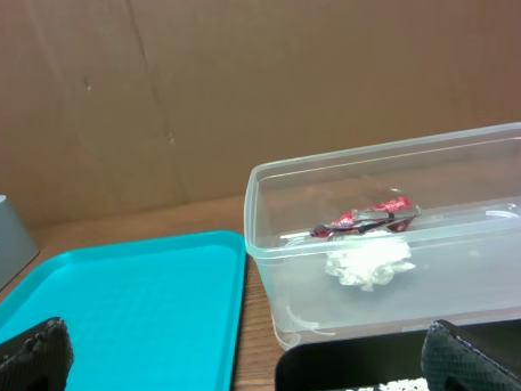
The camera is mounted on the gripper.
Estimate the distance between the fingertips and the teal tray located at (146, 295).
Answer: 364 millimetres.
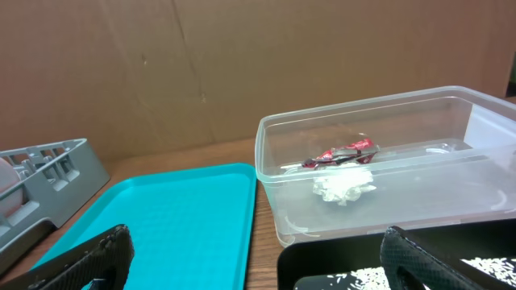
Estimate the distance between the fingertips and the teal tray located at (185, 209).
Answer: 363 millimetres.
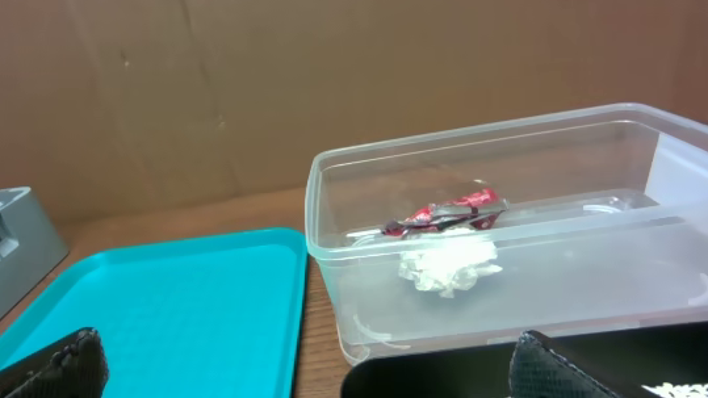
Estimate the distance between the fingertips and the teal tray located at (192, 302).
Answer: 364 millimetres.
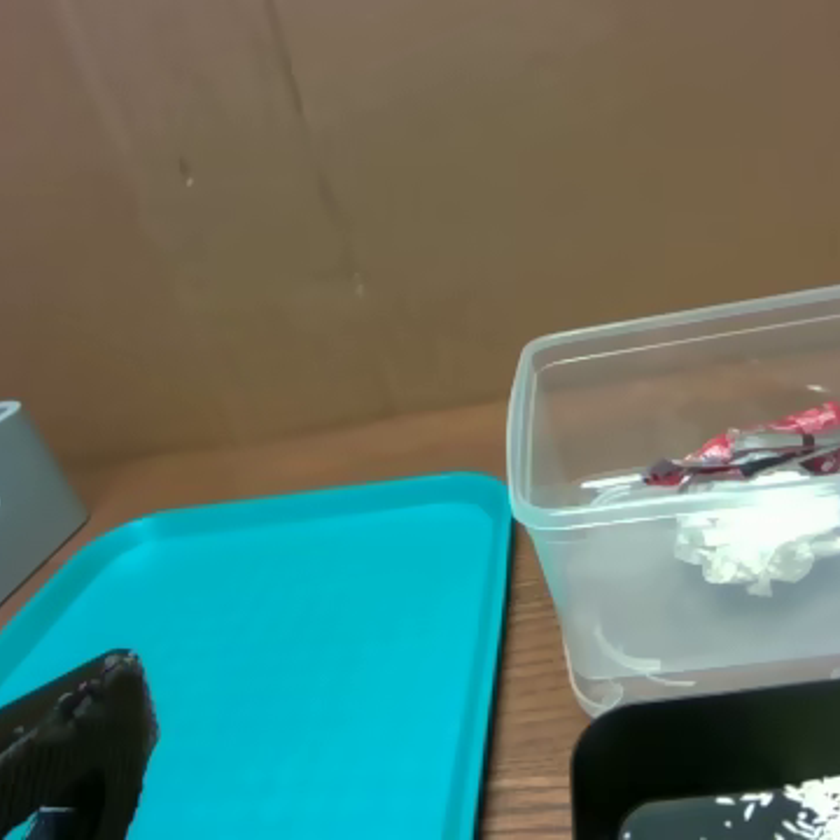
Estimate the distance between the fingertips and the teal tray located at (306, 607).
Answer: 363 millimetres.
